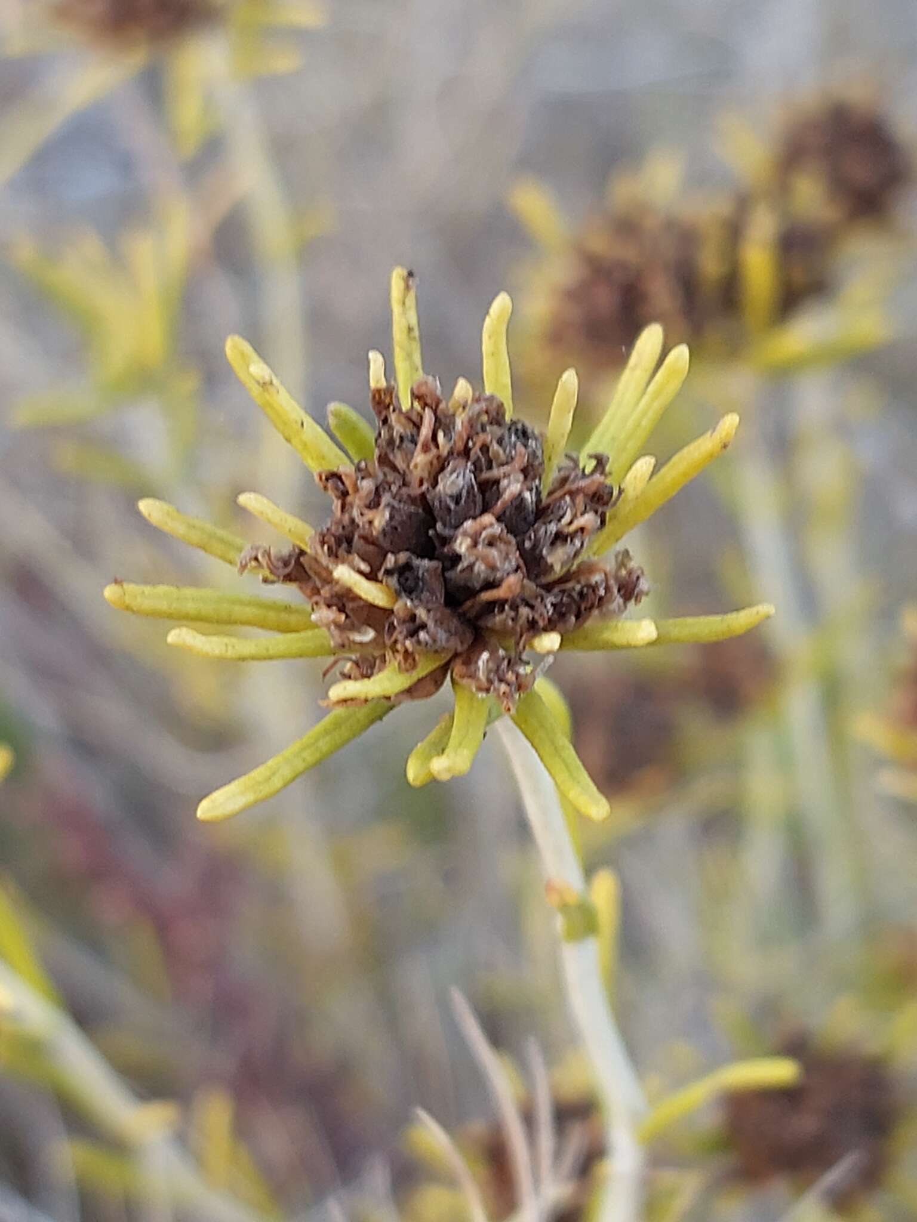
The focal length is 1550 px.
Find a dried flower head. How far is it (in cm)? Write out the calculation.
Pixel: (448, 551)
Endpoints: (174, 644), (736, 424)
Apparent size = √((736 − 174)² + (644 − 424)²) = 604 px
Physical size ≈ 2.3 cm
Depth = focal length × physical size ÷ apparent size = 1550 × 2.3 ÷ 604 = 5.9 cm
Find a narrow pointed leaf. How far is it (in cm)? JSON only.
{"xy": [208, 606], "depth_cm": 5.8}
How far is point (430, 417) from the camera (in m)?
0.060
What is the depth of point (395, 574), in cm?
6.0
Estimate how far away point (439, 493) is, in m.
0.060
